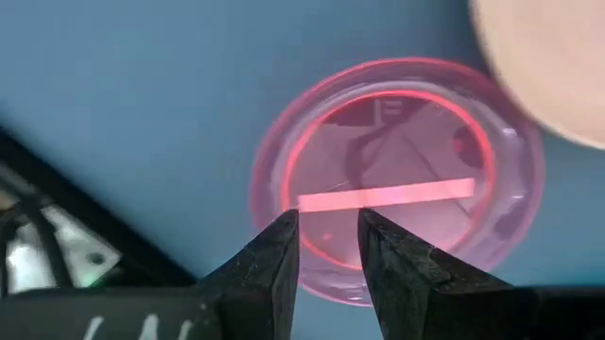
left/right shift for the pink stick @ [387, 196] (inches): 1.5 right
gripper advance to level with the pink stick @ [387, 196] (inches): 2.7
